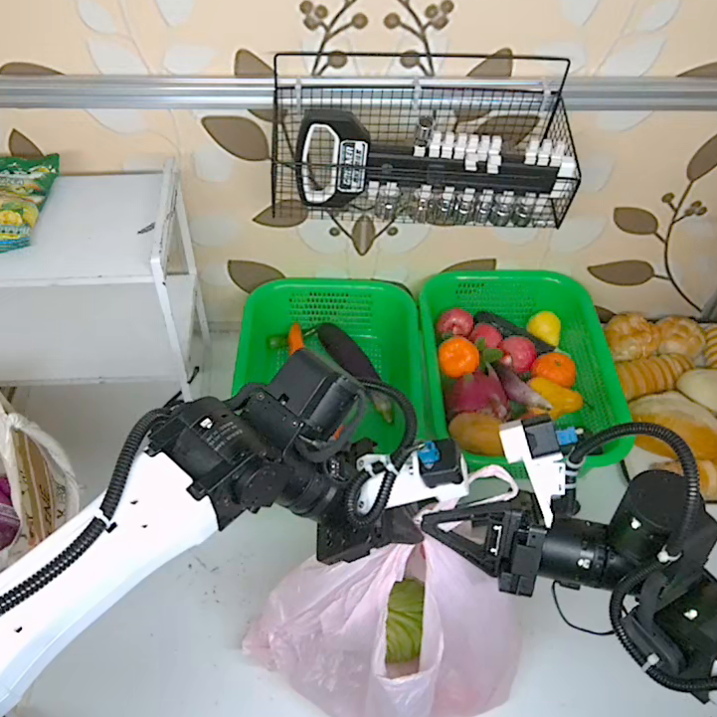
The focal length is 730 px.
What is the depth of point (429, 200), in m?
0.883
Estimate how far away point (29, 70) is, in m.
0.933
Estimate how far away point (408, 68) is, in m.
0.922
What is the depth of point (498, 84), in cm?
91.4
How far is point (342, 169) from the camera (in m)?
0.858
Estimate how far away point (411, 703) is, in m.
0.648
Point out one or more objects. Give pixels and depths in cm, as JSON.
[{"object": "white two-tier shelf", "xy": [104, 286], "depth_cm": 82.5}]
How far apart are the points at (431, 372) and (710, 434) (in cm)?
40.0
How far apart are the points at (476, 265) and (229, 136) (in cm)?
44.1
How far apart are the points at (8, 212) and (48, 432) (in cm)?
27.2
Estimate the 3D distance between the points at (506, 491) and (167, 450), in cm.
31.1
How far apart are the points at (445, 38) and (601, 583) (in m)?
0.662
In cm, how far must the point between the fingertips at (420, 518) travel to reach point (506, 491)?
8.1
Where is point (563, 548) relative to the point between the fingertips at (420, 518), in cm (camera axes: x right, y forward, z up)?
11.4, -4.7, -1.8
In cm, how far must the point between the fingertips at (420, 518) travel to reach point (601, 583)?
16.0
